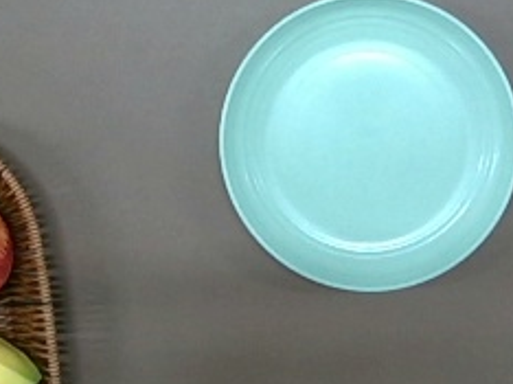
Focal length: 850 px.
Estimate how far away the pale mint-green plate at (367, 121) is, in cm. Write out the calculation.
Actual size ≈ 19.6 cm
Opposite edges: (264, 247), (475, 36)
Size in the image = sqrt((475 - 264)^2 + (247 - 36)^2) = 298 px
Depth = focal length * actual size / size in the image = 850 * 19.6 / 298 = 55.9 cm
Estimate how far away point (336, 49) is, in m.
0.574
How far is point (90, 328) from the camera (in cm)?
59.3
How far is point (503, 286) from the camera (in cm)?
58.3
